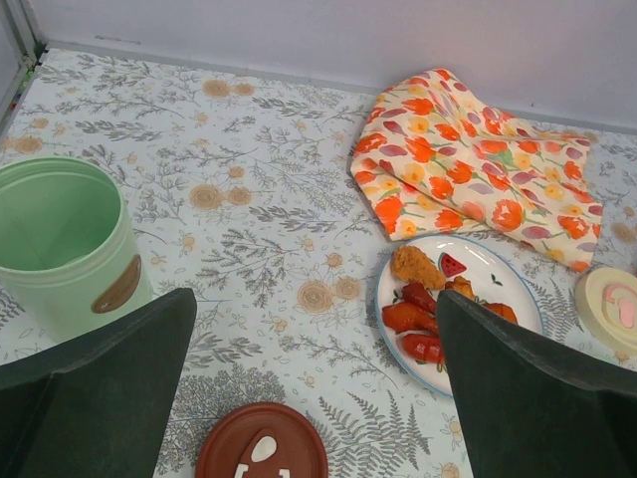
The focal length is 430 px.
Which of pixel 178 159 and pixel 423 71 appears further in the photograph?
pixel 423 71

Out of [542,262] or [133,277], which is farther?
[542,262]

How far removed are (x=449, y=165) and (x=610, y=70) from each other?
0.394 meters

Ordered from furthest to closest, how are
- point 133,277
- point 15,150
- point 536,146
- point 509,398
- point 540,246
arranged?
point 536,146
point 540,246
point 15,150
point 133,277
point 509,398

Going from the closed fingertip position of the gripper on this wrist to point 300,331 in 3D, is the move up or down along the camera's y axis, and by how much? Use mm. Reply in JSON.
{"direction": "down", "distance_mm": 78}

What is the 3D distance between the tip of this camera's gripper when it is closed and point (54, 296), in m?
0.246

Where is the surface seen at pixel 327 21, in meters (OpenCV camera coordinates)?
(0.014, -0.318, 0.626)

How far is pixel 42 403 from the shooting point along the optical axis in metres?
0.068

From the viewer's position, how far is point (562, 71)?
710mm

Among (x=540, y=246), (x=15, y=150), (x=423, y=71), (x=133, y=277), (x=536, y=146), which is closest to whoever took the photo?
(x=133, y=277)

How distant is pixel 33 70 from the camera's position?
61.2 cm

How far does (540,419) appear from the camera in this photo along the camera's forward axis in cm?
7.9

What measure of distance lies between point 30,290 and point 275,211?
0.945ft

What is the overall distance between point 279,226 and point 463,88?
0.398m

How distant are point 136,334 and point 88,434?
0.026m

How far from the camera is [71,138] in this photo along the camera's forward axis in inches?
21.03

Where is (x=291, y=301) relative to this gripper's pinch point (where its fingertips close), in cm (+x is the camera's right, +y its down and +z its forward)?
(-2.9, 4.8, 32.3)

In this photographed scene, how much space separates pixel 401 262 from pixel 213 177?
25.6 cm

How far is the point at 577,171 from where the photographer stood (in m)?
0.656

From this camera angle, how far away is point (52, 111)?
1.810 feet

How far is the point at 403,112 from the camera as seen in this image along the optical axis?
59.4 cm

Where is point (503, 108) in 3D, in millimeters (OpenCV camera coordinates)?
(334, -237, 769)

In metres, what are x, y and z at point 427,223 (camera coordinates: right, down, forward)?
(0.140, -0.020, 0.551)

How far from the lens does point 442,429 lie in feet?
1.403

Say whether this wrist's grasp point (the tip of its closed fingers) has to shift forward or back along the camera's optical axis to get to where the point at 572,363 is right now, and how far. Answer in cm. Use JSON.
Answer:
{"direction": "back", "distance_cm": 6.7}

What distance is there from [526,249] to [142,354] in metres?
0.578
